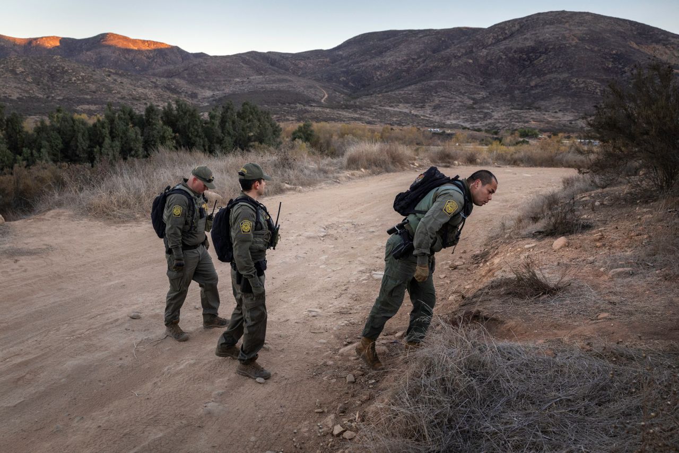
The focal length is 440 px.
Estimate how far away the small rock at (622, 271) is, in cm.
490.6
